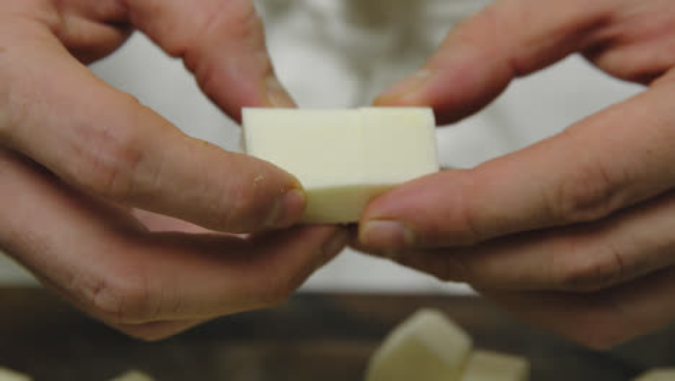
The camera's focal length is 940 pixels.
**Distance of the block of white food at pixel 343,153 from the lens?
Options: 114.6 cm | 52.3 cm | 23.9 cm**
23.9 cm

